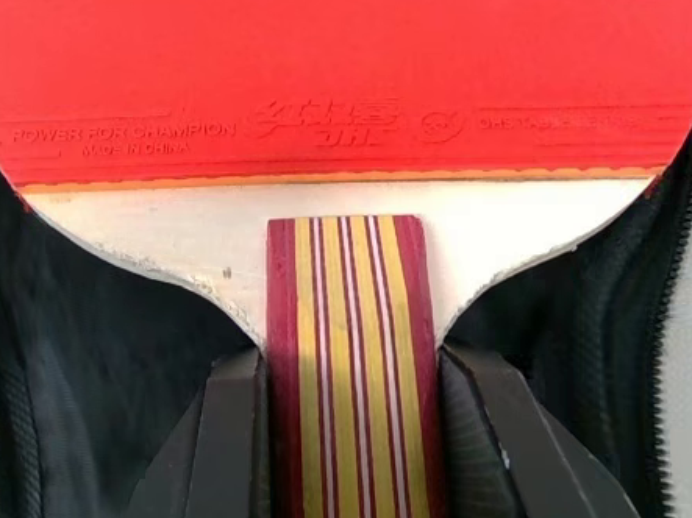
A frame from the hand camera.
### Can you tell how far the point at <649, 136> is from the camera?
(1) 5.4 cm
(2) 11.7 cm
2

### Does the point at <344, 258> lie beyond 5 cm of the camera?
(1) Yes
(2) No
1

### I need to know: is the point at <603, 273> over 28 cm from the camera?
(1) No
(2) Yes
1

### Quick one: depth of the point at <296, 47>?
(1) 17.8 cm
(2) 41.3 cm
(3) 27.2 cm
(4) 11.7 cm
4

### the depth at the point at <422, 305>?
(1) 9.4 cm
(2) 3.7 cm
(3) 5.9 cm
1

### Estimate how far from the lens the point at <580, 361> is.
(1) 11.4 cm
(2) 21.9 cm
1

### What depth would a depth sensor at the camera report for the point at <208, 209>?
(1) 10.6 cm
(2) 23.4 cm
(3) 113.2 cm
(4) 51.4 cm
1

